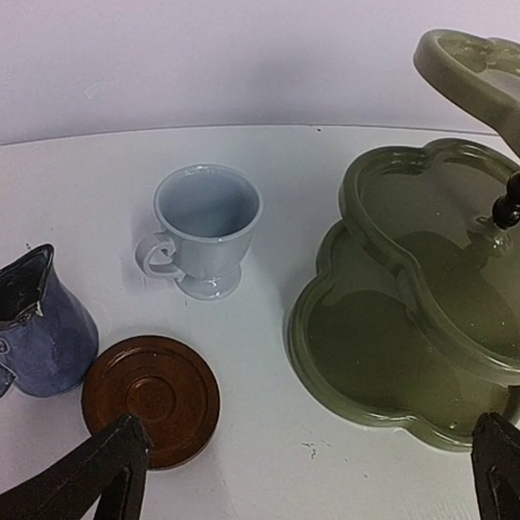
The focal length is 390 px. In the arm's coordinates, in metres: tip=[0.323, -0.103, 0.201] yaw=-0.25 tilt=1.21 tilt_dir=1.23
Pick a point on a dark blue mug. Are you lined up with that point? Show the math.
Dark blue mug: at (43, 341)
Spot straight below the gripper: (247, 499)
Error right in the picture: about -0.158 m
Error up in the picture: about 0.074 m
Picture right, in the arm's axes = (cos(yaw), sin(yaw)) = (cos(-0.25), sin(-0.25)) = (0.969, -0.247)
Picture up, in the arm's axes = (-sin(yaw), cos(yaw)) = (0.247, 0.969)
Move = error right * picture right + error up * picture up = -0.158 * (0.969, -0.247) + 0.074 * (0.247, 0.969) = (-0.135, 0.111) m
Goal = tip + move = (0.323, -0.103) + (-0.135, 0.111) = (0.188, 0.008) m
Length of the move = sqrt((-0.135)^2 + 0.111^2) = 0.175 m
Lined up (within 0.02 m)? 0.175 >= 0.02, so no
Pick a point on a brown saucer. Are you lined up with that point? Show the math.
Brown saucer: at (154, 378)
Spot straight below the gripper: (247, 499)
Error right in the picture: about -0.082 m
Error up in the picture: about 0.085 m
Picture right, in the arm's axes = (cos(yaw), sin(yaw)) = (cos(-0.25), sin(-0.25)) = (0.969, -0.247)
Picture up, in the arm's axes = (-sin(yaw), cos(yaw)) = (0.247, 0.969)
Move = error right * picture right + error up * picture up = -0.082 * (0.969, -0.247) + 0.085 * (0.247, 0.969) = (-0.058, 0.103) m
Goal = tip + move = (0.323, -0.103) + (-0.058, 0.103) = (0.265, 0.000) m
Length of the move = sqrt((-0.058)^2 + 0.103^2) = 0.118 m
Lined up (within 0.02 m)? 0.118 >= 0.02, so no
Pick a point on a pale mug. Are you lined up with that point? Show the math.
Pale mug: at (208, 208)
Spot straight below the gripper: (247, 499)
Error right in the picture: about -0.062 m
Error up in the picture: about 0.225 m
Picture right, in the arm's axes = (cos(yaw), sin(yaw)) = (cos(-0.25), sin(-0.25)) = (0.969, -0.247)
Picture up, in the arm's axes = (-sin(yaw), cos(yaw)) = (0.247, 0.969)
Move = error right * picture right + error up * picture up = -0.062 * (0.969, -0.247) + 0.225 * (0.247, 0.969) = (-0.005, 0.233) m
Goal = tip + move = (0.323, -0.103) + (-0.005, 0.233) = (0.318, 0.130) m
Length of the move = sqrt((-0.005)^2 + 0.233^2) = 0.233 m
Lined up (within 0.02 m)? 0.233 >= 0.02, so no
